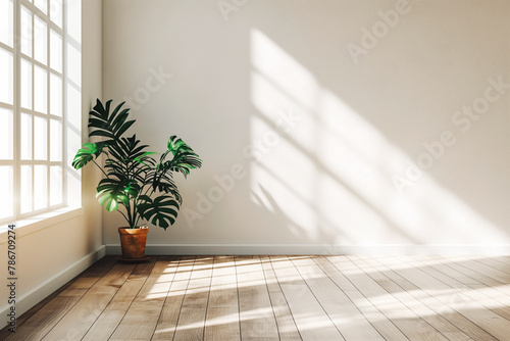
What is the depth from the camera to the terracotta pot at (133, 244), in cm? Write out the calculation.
Opposite edges: (134, 228), (134, 261)
True span parallel to the image plane ~ 27.3 cm
Apparent span = 261 - 228 = 33 px
Focal length ~ 450 px
Depth = focal length * true span / apparent span = 450 * 27.3 / 33 = 372.3 cm
